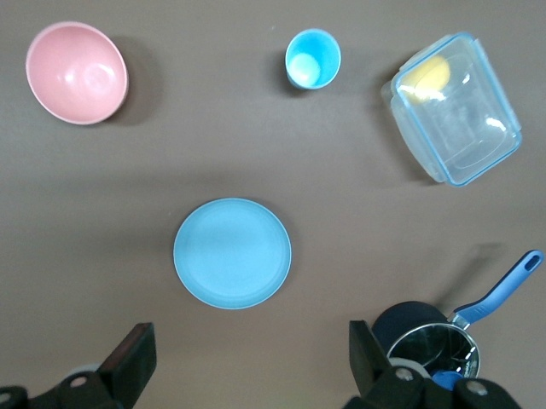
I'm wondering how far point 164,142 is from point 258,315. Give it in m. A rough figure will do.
0.35 m.
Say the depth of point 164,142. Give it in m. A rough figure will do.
0.54 m.
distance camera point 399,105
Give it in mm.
484 mm.
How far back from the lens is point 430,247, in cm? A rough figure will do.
61 cm.
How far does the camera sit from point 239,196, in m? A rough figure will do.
0.57 m.
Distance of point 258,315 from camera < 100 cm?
Yes.
